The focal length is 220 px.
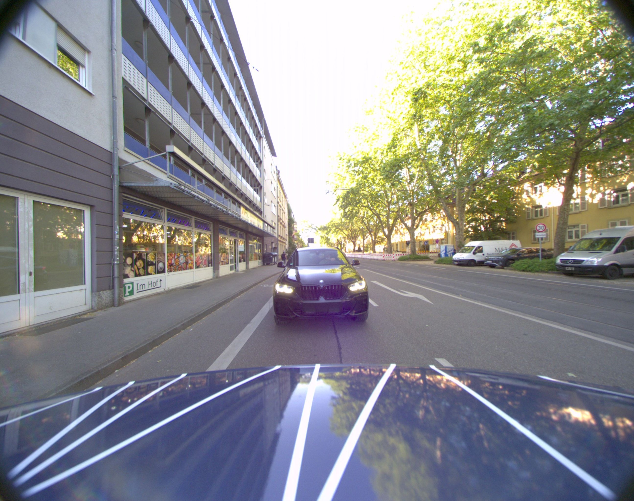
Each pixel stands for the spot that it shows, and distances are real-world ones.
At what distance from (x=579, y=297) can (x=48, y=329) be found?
1403 centimetres

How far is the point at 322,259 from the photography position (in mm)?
6246

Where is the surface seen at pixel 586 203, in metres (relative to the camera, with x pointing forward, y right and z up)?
(22.39, 26.97, 4.96)

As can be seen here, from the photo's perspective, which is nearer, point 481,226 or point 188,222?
point 188,222

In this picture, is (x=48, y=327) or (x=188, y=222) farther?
(x=188, y=222)

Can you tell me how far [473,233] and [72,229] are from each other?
3778 centimetres

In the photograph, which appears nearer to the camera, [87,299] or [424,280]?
[87,299]

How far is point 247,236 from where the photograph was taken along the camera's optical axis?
60.3ft

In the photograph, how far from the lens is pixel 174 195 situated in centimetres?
629

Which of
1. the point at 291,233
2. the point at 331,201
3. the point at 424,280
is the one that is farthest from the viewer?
the point at 331,201

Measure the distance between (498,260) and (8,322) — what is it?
23.5 meters

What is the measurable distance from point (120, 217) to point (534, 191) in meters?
39.4

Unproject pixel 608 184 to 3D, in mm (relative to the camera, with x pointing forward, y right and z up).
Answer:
(20738, 27049, 6409)

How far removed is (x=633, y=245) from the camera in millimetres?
10805

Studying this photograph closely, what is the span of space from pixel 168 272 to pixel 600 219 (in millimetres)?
35254

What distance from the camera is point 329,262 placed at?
6.55 metres

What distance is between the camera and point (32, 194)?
13.2 ft

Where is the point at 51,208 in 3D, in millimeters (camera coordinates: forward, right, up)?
(4429, -5307, 879)

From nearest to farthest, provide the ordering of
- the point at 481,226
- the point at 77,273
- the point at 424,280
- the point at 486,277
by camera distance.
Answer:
the point at 77,273 < the point at 424,280 < the point at 486,277 < the point at 481,226

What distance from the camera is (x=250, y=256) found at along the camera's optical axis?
19412 mm

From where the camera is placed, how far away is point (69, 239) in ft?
15.8

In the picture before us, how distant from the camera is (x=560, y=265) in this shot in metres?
12.1

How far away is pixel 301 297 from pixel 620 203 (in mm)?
32255
